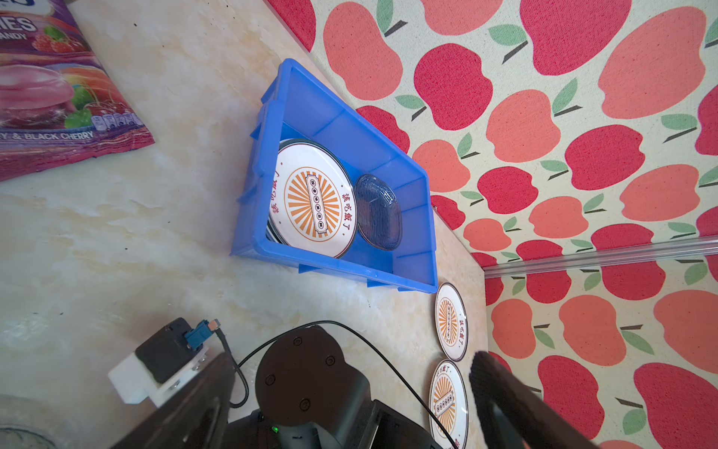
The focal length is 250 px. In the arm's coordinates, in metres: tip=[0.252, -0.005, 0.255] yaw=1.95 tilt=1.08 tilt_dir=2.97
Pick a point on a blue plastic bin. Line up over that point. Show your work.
Blue plastic bin: pixel (303, 111)
Where the gripper would land: (181, 344)
Offset right in the image: about 0.086 m
Offset up in the image: about 0.307 m
Image right, in the arm's axes = (cos(yaw), sin(yaw)) = (cos(1.95), sin(1.95)) = (-0.370, 0.929)
Image up, in the arm's axes = (-sin(yaw), cos(yaw)) = (-0.929, -0.370)
Move = offset right * image right + offset up * image up = 0.086 * (-0.370, 0.929) + 0.307 * (-0.929, -0.370) = (-0.317, -0.034) m
Goal = tip + move = (0.252, -0.005) + (-0.317, -0.034) = (-0.065, -0.039) m
Length of the move = sqrt((-0.317)^2 + (-0.034)^2) = 0.319 m
Already lined up (within 0.02 m)? 0.319 >= 0.02, so no
